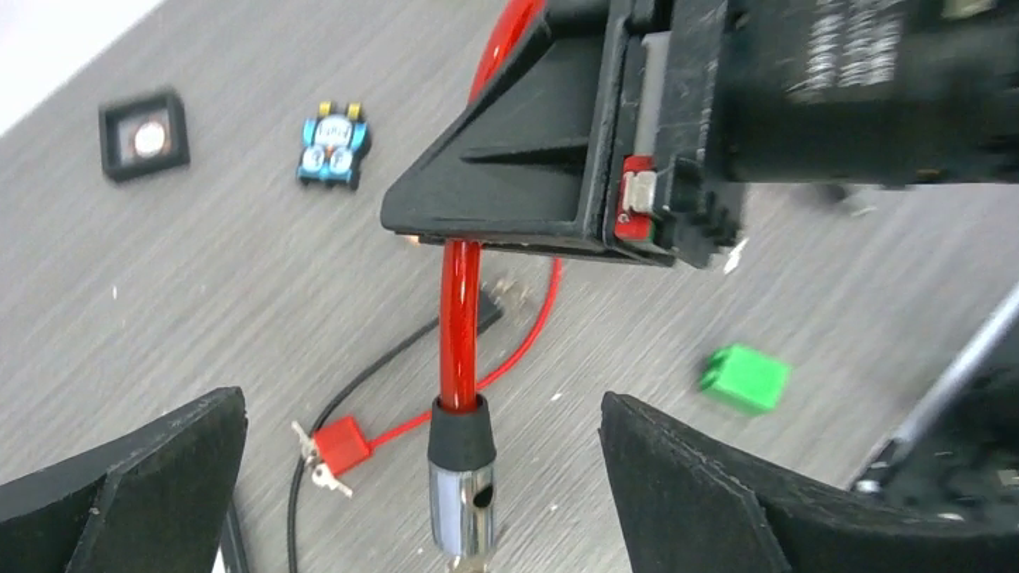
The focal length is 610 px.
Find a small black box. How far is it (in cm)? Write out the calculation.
Location: (144, 128)
Opposite edges: (101, 147), (185, 124)
Apparent size = sqrt((185 - 101)**2 + (147 - 124)**2) = 87 px
Physical size ~ 7.5 cm
Depth = focal length * physical size / apparent size = 610 * 7.5 / 87 = 52.6 cm
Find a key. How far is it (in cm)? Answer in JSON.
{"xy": [321, 477], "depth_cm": 43.2}
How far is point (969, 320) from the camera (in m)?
0.41
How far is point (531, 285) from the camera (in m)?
0.46
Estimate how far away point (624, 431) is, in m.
0.13
